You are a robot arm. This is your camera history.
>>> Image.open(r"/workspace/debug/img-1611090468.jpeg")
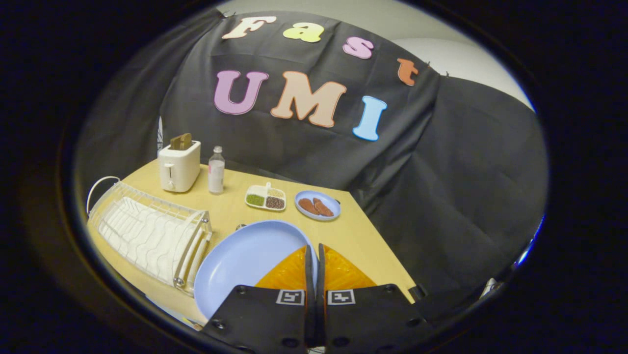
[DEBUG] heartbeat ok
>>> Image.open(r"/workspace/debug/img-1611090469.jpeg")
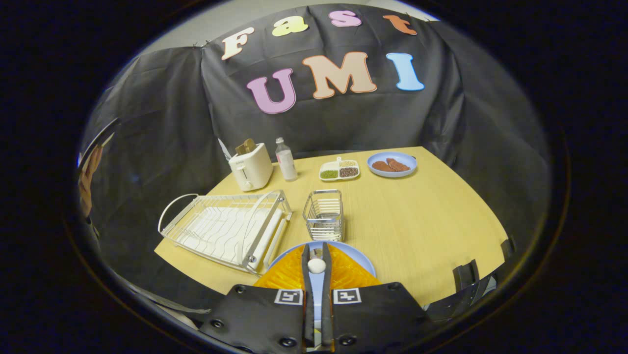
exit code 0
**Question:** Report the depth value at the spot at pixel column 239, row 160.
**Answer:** Roughly 56.5 centimeters.

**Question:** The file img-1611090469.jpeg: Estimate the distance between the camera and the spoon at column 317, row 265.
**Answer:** 10.6 centimeters from the camera.

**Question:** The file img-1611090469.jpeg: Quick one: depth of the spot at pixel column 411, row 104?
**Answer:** It's roughly 63.4 centimeters from the lens.

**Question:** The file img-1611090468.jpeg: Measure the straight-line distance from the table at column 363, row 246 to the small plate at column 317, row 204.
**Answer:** Around 25.1 centimeters.

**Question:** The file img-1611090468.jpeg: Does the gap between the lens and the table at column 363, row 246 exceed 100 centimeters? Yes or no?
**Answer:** no

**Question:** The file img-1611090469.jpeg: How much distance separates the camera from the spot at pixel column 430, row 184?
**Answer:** Maybe 42.9 centimeters.

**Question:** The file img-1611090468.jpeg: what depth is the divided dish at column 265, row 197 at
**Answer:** Somewhere near 58.2 centimeters.

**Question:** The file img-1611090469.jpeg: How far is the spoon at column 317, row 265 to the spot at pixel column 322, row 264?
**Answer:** roughly 0.5 centimeters

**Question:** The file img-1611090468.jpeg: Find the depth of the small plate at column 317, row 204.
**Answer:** Roughly 62.8 centimeters.

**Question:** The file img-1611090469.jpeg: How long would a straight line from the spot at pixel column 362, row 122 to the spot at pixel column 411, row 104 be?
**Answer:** I get 30.9 centimeters.

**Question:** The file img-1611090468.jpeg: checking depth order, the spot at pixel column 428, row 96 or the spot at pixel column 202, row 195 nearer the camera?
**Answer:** Going with the spot at pixel column 202, row 195.

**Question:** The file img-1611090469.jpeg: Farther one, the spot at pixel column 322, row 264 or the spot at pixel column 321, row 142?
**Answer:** The spot at pixel column 321, row 142 is farther.

